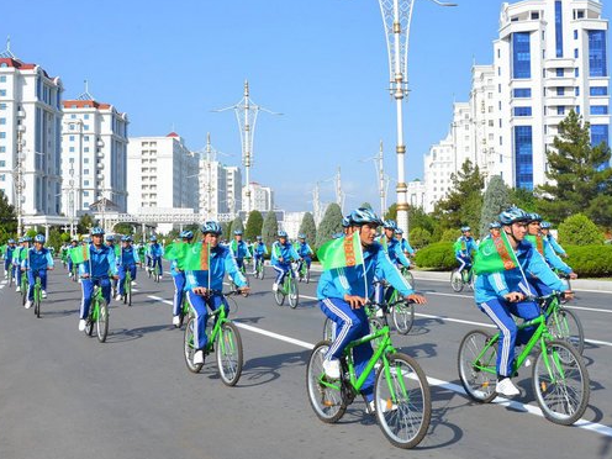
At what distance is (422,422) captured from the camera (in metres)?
5.10

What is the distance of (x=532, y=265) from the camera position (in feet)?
22.2

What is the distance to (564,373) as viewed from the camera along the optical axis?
18.8 ft

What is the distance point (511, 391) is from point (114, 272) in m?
8.17

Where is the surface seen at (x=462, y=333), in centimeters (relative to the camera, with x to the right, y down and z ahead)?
(262, 175, 1160)

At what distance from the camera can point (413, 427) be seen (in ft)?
17.1

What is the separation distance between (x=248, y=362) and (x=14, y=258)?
19714mm

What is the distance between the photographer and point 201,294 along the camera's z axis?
827 cm

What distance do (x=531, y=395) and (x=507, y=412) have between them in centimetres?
80

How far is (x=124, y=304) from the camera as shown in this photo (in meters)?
19.2

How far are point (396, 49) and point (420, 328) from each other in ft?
65.5

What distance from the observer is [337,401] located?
19.7 feet

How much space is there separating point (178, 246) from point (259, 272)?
22683 mm

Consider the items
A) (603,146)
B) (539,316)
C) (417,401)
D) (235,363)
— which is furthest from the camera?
(603,146)

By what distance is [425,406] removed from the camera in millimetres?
5102

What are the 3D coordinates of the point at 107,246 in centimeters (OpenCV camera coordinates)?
(-358, 30, 1283)

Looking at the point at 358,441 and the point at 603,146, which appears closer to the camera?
the point at 358,441

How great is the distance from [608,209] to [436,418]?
5421cm

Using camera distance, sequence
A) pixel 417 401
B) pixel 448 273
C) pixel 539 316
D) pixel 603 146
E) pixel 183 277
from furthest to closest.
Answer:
pixel 603 146
pixel 448 273
pixel 183 277
pixel 539 316
pixel 417 401

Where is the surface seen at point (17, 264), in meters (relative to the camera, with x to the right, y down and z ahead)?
(-9.57, 1.17, 23.74)

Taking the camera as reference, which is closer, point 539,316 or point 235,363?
point 539,316

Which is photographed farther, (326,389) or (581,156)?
(581,156)

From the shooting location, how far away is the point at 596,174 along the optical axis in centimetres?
5540
